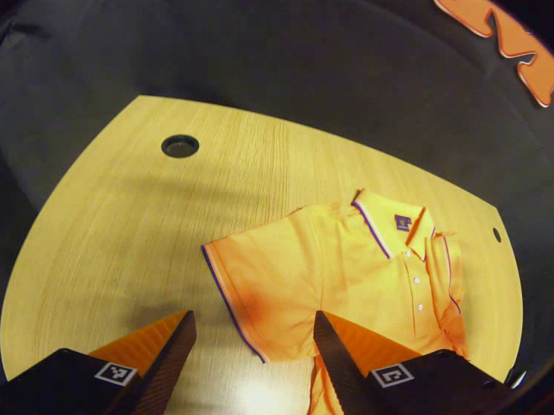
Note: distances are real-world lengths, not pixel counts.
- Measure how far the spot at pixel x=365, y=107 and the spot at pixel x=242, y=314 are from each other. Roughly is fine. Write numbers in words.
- forty-three centimetres
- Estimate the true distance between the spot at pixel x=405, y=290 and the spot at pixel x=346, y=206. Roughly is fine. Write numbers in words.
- seventeen centimetres
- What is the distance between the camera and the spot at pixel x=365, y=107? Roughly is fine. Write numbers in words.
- thirty-nine centimetres
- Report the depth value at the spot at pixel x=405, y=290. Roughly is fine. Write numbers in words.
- twenty-nine centimetres
